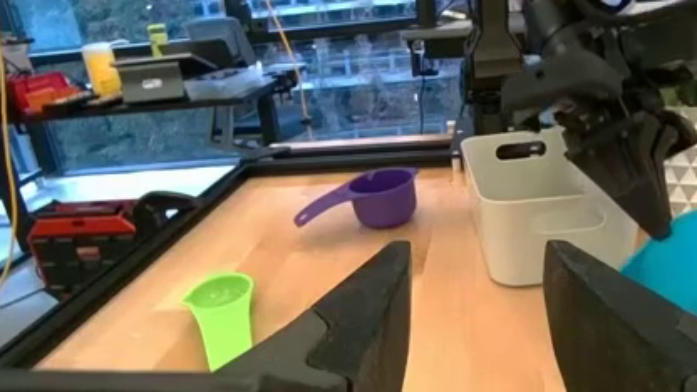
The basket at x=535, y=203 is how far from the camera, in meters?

Approximately 0.410 meters

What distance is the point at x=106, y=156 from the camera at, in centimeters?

Approximately 382.6 centimeters

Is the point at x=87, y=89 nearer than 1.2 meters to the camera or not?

No

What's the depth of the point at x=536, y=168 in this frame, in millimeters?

Approximately 592 millimeters

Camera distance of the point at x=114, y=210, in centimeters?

Approximately 234.9 centimeters

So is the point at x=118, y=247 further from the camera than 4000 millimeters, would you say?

No

